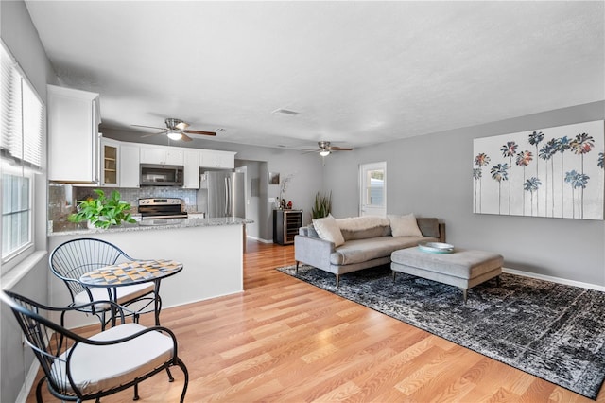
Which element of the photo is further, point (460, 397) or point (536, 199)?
point (536, 199)

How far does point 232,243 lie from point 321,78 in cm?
215

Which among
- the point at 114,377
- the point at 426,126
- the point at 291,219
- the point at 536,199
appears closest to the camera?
the point at 114,377

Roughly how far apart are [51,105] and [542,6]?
3715mm

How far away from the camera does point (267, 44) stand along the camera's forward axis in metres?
2.33

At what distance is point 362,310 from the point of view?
311cm

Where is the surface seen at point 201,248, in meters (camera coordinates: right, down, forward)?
(-1.17, 0.54, 3.35)

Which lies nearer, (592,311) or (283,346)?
(283,346)

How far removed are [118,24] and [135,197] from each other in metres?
4.26

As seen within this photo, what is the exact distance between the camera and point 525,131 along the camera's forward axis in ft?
14.2

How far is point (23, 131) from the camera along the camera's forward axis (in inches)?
70.4

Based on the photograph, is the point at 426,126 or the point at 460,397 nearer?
the point at 460,397

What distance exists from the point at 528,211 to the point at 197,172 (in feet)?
18.9

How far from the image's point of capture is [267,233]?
290 inches

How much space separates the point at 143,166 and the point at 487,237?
622 cm

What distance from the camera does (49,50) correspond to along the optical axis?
2402 mm

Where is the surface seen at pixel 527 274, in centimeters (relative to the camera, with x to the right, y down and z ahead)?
(341, 111, 437)

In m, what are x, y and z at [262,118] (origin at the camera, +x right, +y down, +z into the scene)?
(-0.63, -1.29, 4.52)

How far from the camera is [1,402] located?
1410 millimetres

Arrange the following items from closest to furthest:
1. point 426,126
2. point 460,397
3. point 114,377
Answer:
point 114,377, point 460,397, point 426,126

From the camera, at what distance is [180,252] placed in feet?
10.5

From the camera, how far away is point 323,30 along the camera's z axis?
2.12 meters

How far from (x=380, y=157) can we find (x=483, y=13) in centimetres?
471
